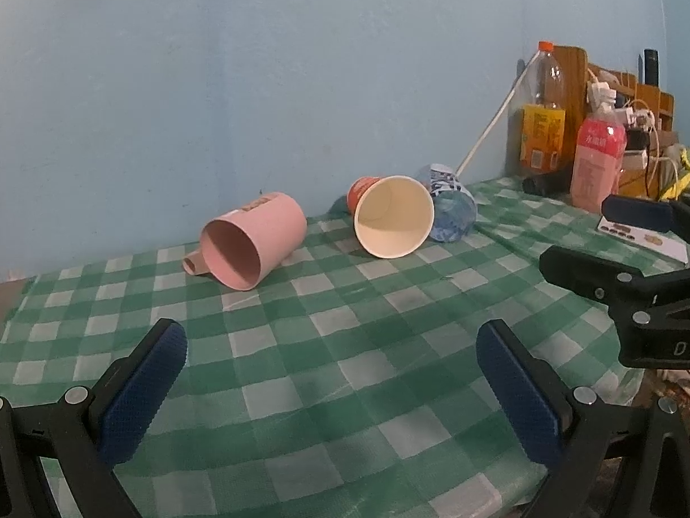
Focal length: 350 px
How long is the pink cup at (280, 221), as best you can tell? -> Probably 11.3 cm.
Teleop here, how wide is the pink cup at (280, 221) so I can set the jaws? -> Approximately 6.6 cm.
From this vantage point, how far off is the pink cup at (280, 221)? -> It's 33.3 cm away.
